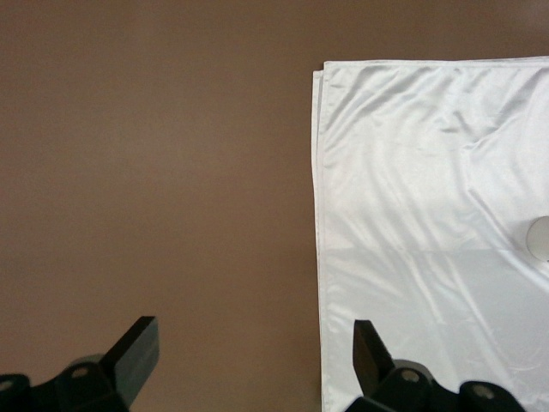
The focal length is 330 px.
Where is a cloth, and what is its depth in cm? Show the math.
Location: (431, 149)
Edge pixels: (316, 234), (525, 234)
Span in pixels = 525 − 316 = 209 px
Actual span ≈ 39.6 cm
Depth = focal length × actual span ÷ span in pixels = 330 × 39.6 ÷ 209 = 62.5 cm
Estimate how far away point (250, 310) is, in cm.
63.6
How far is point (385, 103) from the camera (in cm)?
59.4
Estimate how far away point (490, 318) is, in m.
0.642
